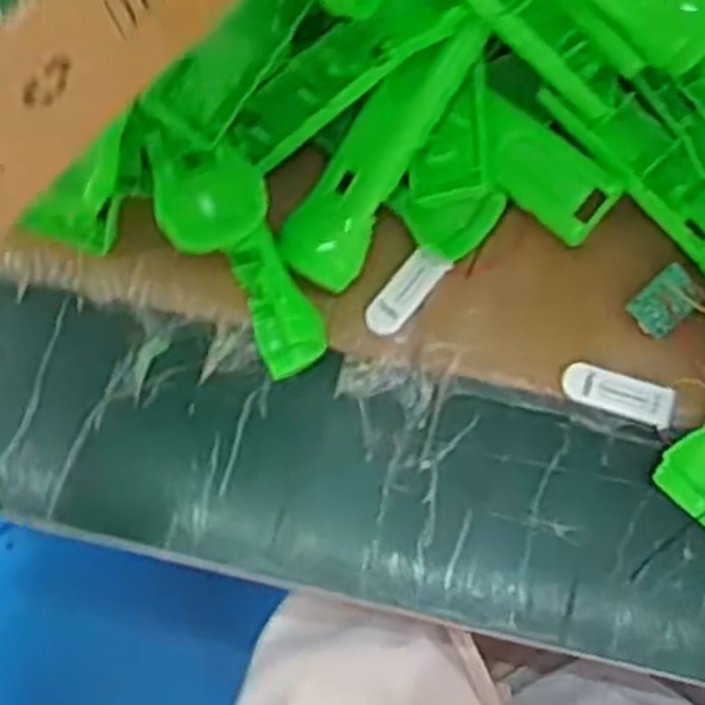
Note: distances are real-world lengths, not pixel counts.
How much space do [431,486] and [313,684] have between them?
0.570 ft

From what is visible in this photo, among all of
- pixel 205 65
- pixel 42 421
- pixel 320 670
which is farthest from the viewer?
pixel 320 670

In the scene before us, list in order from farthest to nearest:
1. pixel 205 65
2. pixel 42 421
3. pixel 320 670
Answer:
pixel 320 670 > pixel 42 421 > pixel 205 65

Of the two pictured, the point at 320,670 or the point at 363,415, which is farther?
the point at 320,670

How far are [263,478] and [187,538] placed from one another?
47mm

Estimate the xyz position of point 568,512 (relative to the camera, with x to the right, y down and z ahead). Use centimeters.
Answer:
(10.9, 8.0, 48.1)

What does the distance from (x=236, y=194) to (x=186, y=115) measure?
1.82 inches

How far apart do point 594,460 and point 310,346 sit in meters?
0.158

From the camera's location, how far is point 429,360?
0.503 meters

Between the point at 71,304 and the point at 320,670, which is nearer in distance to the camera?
the point at 71,304

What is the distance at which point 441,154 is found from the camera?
0.483 metres

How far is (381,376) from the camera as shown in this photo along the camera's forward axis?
0.503m

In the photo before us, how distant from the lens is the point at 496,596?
1.540ft

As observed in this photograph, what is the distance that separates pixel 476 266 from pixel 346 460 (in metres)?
0.125

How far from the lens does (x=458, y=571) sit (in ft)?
1.560

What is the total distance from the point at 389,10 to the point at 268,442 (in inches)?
9.16

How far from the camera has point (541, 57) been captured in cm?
46.3

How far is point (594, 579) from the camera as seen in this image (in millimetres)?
471

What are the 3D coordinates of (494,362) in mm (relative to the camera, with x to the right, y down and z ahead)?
(76, 5, 505)

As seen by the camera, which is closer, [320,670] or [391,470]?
[391,470]

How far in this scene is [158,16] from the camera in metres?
0.272

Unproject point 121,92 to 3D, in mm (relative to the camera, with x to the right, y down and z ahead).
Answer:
(-70, -79, 285)

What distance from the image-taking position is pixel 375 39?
0.483 m
